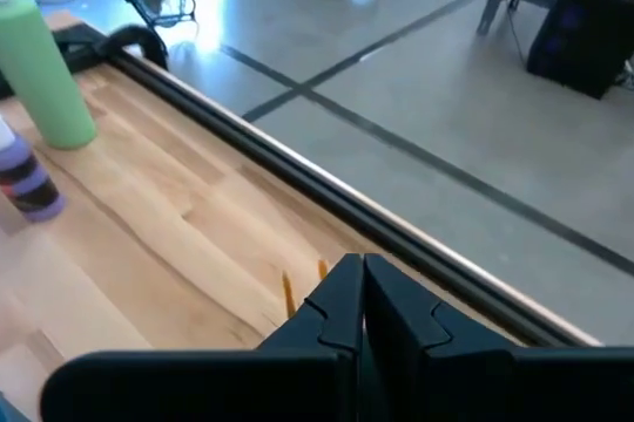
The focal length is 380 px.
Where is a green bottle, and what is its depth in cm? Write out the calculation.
Pixel: (8, 22)
Edges: (10, 84), (59, 52)
Span in the image = sqrt((59 - 10)**2 + (84 - 52)**2) = 59 px
Physical span ~ 5.1 cm
Depth = focal length * physical span / span in the image = 380 * 5.1 / 59 = 32.8 cm
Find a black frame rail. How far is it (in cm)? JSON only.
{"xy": [92, 48], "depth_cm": 48.7}
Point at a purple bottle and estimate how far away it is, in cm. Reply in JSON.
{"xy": [0, 148], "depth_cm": 27.9}
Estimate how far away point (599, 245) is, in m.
1.467
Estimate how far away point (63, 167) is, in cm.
37.9
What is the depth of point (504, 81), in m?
2.217
